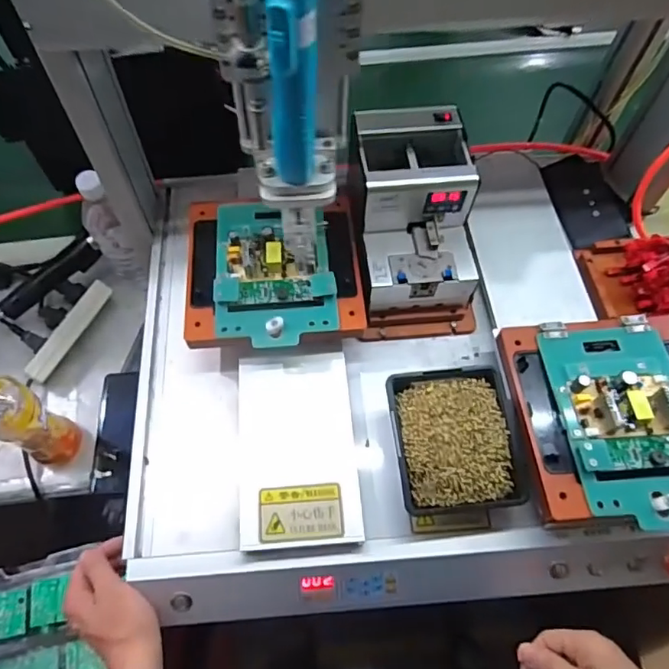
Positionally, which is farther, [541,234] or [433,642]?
[433,642]

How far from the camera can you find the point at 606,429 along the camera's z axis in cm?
51.6

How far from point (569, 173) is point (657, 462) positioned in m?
0.430

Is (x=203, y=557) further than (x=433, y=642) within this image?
No

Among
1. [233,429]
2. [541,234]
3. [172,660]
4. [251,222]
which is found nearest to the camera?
[233,429]

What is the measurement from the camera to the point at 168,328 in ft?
2.108

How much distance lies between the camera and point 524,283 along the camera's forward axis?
2.164 ft

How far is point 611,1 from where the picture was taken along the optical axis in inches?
27.54

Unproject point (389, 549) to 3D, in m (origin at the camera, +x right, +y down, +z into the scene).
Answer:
(0.054, 0.214, 0.531)

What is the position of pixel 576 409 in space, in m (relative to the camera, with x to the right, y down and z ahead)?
(0.237, 0.073, 0.528)

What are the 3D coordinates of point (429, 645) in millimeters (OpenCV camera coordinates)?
(209, 689, 1186)

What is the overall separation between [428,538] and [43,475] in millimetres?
506

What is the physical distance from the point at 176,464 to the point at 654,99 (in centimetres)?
73.1

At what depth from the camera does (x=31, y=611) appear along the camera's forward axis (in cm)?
75.5

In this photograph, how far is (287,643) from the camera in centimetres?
120.4

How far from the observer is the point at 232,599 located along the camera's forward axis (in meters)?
0.527

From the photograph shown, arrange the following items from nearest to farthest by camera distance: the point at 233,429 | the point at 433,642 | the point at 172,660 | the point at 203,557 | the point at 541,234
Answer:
the point at 203,557
the point at 233,429
the point at 541,234
the point at 172,660
the point at 433,642

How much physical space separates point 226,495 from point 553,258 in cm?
49.3

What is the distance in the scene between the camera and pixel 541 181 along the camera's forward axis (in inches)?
29.01

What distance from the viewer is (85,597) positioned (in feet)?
1.626

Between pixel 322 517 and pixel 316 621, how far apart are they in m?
0.875

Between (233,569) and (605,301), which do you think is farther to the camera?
(605,301)

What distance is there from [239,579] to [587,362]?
0.418 m
